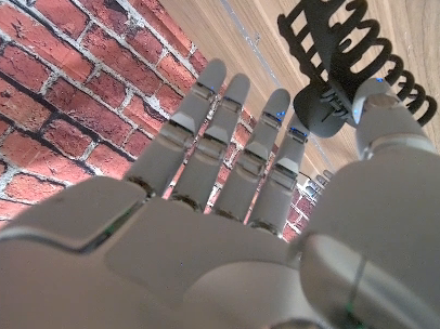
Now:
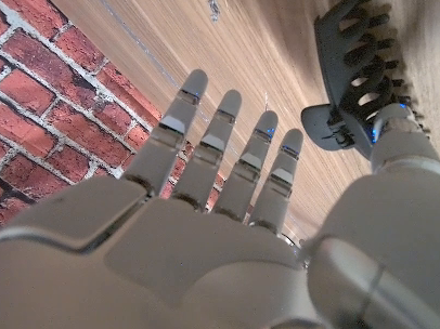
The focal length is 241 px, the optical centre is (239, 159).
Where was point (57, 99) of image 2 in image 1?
[91, 21]
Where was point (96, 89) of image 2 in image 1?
[128, 12]
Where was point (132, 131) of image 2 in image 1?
[164, 60]
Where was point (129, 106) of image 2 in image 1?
[160, 33]
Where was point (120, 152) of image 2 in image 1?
[153, 80]
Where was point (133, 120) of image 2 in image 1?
[164, 49]
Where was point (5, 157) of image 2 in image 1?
[48, 80]
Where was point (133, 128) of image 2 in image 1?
[165, 57]
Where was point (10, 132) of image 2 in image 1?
[50, 55]
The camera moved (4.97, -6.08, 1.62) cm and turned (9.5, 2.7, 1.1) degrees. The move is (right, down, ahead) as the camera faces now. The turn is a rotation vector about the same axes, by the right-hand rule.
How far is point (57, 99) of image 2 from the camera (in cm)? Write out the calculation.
Match in image 1: (91, 21)
Lens distortion: small, but non-square pixels can throw off triangulation
Depth ≈ 55.1 cm
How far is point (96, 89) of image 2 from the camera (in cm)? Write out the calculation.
Match in image 1: (128, 12)
Lens distortion: small, but non-square pixels can throw off triangulation
Depth ≈ 58.6 cm
